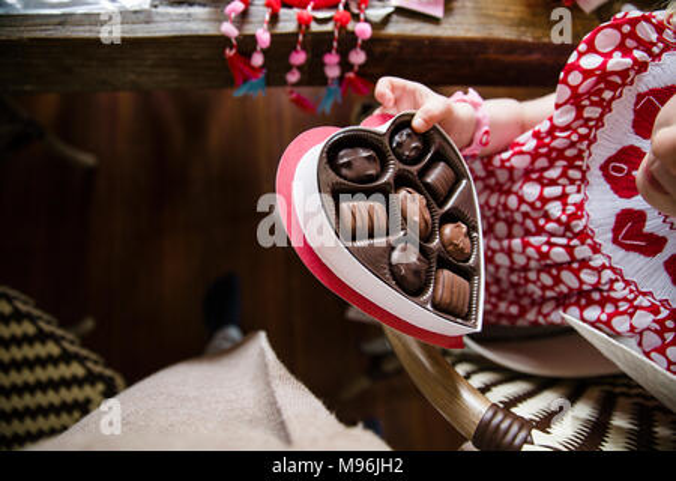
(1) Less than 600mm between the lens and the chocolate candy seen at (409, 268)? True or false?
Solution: True
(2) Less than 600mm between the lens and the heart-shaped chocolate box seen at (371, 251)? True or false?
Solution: True
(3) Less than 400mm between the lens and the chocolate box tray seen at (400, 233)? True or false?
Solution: True
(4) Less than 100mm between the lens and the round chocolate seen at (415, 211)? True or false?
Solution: False
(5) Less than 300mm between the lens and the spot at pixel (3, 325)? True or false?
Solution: False
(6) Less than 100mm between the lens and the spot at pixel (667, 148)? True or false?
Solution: False
